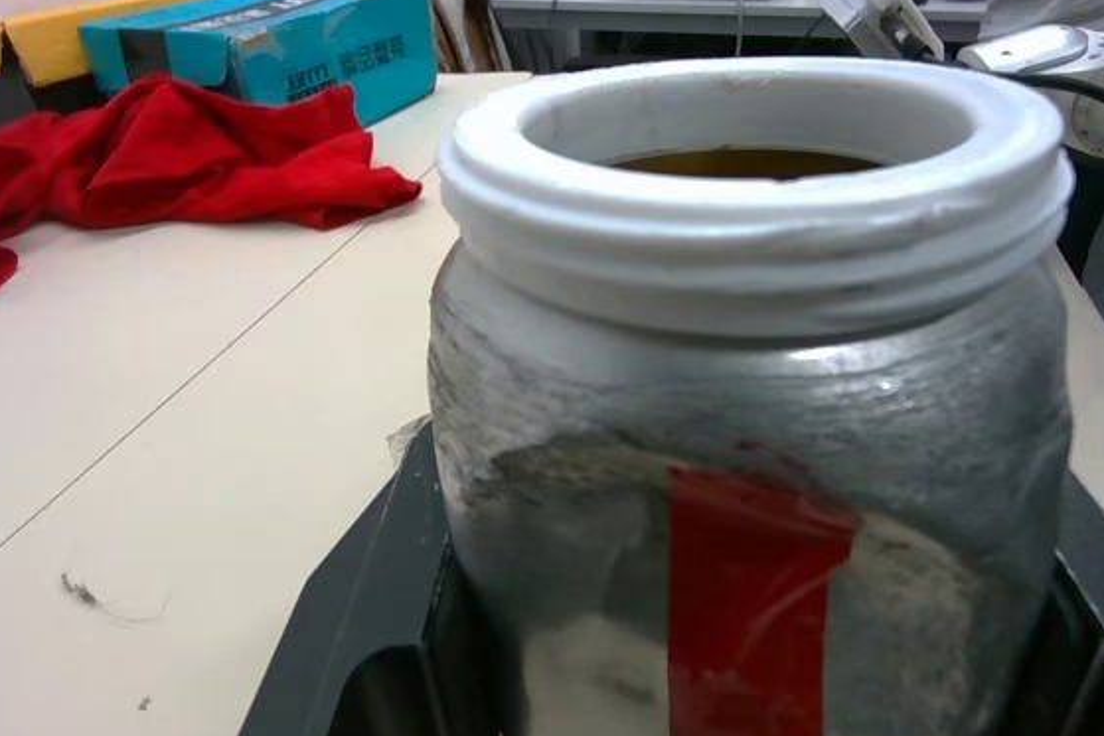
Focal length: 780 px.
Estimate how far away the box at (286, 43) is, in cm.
66.2
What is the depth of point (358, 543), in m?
0.07
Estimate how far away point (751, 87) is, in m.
0.07
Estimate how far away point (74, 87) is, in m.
0.63
